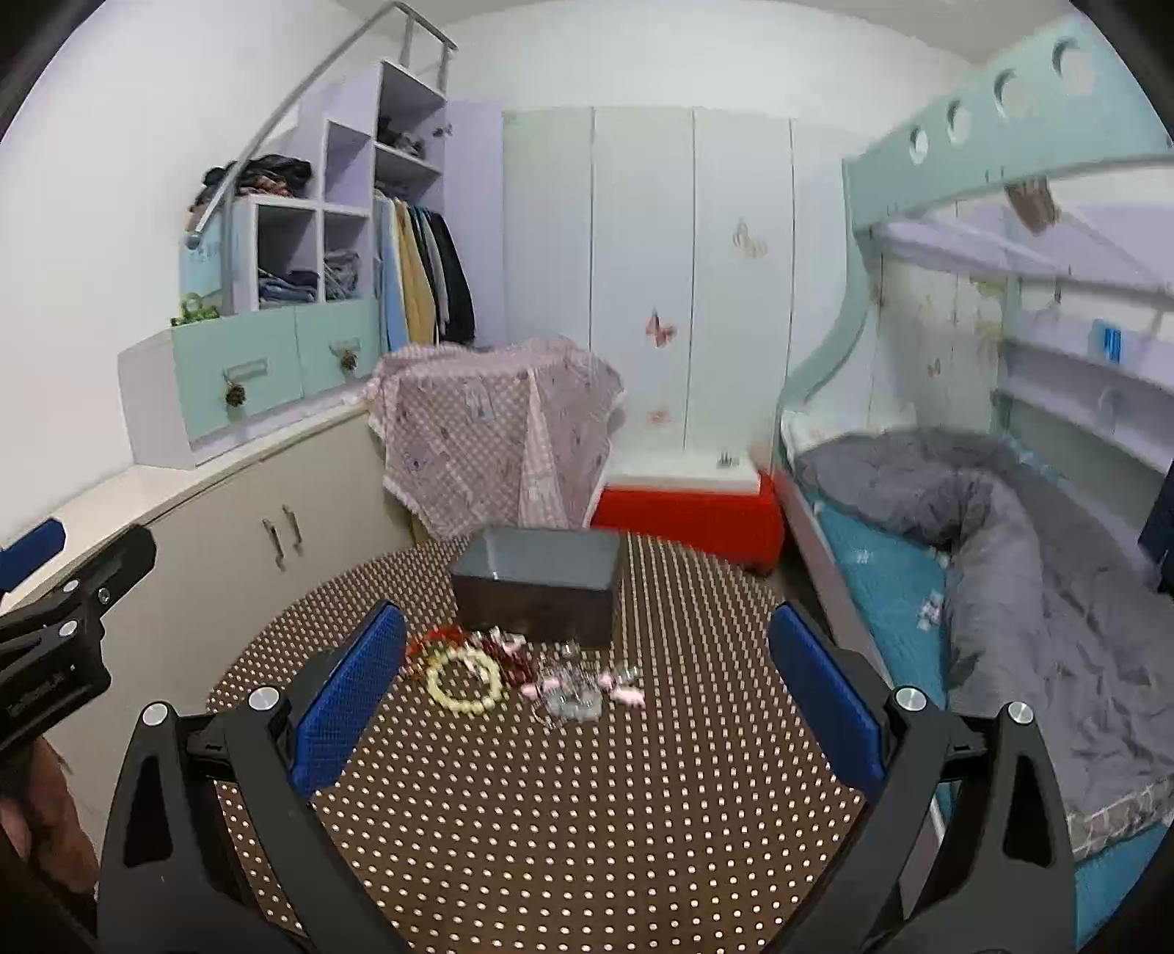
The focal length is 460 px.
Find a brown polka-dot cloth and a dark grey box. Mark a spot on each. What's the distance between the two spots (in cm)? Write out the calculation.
Brown polka-dot cloth: at (682, 823), depth: about 21.5 cm
Dark grey box: at (540, 584), depth: about 36.3 cm
Difference in the image plane: about 15.8 cm
Depth difference = 36.3 - 21.5 = 14.8 cm
Total distance = sqrt(difference in the image plane^2 + depth difference^2) = sqrt(15.8^2 + 14.8^2) = 21.6 cm
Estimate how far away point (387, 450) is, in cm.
117.8
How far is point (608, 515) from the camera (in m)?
1.60
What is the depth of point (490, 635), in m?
0.39
